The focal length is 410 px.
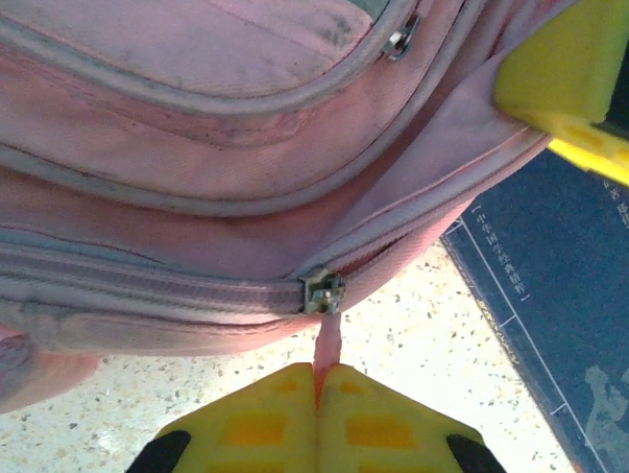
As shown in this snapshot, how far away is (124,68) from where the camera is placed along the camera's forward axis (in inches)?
3.64

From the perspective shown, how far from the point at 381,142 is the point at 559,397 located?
0.154 metres

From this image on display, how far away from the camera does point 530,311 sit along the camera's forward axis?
0.183 m

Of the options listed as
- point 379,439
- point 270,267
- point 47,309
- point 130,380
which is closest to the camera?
point 379,439

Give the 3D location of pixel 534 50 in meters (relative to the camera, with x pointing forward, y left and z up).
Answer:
(0.106, -0.058, 0.048)

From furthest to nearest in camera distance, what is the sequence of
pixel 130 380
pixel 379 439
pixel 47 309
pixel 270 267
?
pixel 130 380 → pixel 270 267 → pixel 47 309 → pixel 379 439

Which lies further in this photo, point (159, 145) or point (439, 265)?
point (439, 265)

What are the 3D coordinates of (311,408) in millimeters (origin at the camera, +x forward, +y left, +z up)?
(70, 1, -30)

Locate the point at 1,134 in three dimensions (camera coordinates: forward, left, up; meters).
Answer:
(0.095, 0.074, 0.024)

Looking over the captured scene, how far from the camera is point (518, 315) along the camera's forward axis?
18.2 cm

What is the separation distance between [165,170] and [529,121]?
0.099m

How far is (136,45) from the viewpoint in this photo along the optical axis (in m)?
0.093

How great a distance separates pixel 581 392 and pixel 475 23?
169 mm

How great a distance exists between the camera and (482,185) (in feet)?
0.359

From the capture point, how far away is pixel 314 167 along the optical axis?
0.118 meters

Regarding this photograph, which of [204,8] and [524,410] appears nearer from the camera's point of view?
[204,8]

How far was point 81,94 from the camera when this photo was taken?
95mm

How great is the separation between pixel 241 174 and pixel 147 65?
0.116 ft

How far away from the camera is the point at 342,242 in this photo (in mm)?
106

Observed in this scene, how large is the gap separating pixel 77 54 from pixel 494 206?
16.2 cm

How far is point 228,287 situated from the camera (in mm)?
100

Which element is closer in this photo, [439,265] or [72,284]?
[72,284]

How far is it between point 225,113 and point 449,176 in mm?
60
